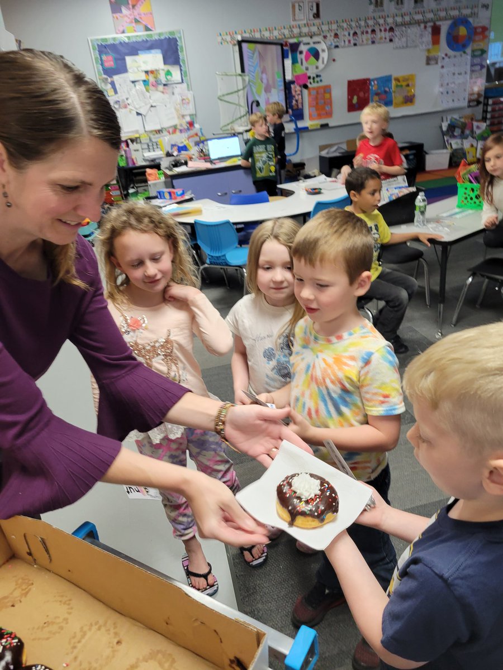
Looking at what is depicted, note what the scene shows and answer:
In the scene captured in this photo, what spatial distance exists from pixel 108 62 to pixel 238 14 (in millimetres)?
1989

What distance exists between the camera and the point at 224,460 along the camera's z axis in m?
1.67

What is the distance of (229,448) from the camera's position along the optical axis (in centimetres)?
251

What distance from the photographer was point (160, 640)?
84 centimetres

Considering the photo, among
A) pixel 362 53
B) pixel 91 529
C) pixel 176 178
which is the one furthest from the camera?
pixel 362 53

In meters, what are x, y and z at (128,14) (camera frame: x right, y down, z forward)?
(-1.67, -4.36, 6.22)

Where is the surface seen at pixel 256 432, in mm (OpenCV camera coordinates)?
(13, 271, 1273)

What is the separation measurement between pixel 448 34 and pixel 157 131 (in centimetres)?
496

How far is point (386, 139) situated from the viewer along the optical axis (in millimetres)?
4434

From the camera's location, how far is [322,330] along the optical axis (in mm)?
1339

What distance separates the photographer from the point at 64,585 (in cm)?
95

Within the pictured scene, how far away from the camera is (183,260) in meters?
1.71

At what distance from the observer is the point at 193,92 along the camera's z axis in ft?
22.1

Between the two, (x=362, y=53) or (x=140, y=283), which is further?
(x=362, y=53)

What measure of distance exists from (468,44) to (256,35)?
141 inches

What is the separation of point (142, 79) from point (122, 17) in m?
0.78

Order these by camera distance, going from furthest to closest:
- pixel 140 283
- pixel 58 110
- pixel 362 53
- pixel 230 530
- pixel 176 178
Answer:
pixel 362 53
pixel 176 178
pixel 140 283
pixel 230 530
pixel 58 110

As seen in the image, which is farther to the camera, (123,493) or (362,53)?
(362,53)

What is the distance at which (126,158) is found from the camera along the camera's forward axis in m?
6.00

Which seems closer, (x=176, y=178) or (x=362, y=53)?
(x=176, y=178)

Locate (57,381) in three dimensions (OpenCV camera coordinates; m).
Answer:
(-1.04, 0.25, 2.44)

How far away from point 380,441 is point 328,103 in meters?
7.36

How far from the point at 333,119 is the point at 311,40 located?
118 cm
